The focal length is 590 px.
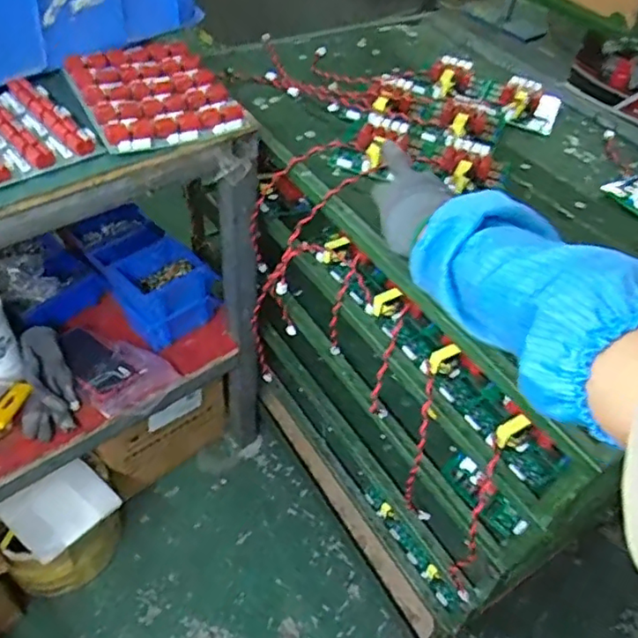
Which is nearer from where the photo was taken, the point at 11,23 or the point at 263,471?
the point at 11,23

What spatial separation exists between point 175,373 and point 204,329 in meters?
0.100

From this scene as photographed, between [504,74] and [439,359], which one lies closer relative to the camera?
[439,359]

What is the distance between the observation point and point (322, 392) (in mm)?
948

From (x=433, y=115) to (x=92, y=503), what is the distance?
804 millimetres

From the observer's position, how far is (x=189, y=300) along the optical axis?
3.054 feet

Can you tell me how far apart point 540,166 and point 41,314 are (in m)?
0.784

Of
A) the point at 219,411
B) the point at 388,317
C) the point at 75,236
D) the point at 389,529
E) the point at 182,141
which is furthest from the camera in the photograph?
the point at 219,411

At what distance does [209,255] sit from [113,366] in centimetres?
34.8

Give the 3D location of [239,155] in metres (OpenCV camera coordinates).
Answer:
(-0.101, -0.206, 0.744)

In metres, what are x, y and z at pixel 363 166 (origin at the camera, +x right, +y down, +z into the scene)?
(0.057, -0.197, 0.758)

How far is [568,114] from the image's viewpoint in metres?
0.927

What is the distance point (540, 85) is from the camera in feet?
3.011

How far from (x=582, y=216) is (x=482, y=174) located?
13.8 centimetres

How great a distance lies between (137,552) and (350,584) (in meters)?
0.391

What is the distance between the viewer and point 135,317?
93.4cm

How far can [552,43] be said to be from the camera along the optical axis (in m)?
2.448

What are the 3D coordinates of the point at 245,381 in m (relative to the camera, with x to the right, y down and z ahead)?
(-0.130, 0.110, 1.039)

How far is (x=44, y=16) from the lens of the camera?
698 mm

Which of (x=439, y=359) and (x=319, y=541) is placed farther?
(x=319, y=541)

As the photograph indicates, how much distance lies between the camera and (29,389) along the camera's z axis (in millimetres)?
838

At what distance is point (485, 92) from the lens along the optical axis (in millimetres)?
939

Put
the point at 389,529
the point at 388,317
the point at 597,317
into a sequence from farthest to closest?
the point at 389,529, the point at 388,317, the point at 597,317
